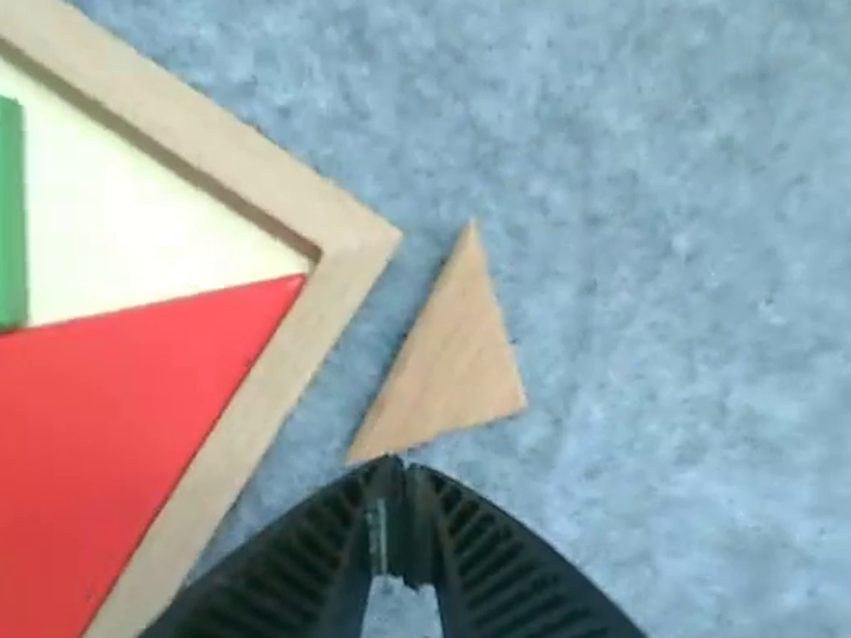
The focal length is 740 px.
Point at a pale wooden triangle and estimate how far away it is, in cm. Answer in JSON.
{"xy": [450, 357], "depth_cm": 13.4}
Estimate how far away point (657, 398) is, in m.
0.141
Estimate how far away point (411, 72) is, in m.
0.127
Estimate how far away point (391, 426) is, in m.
0.135
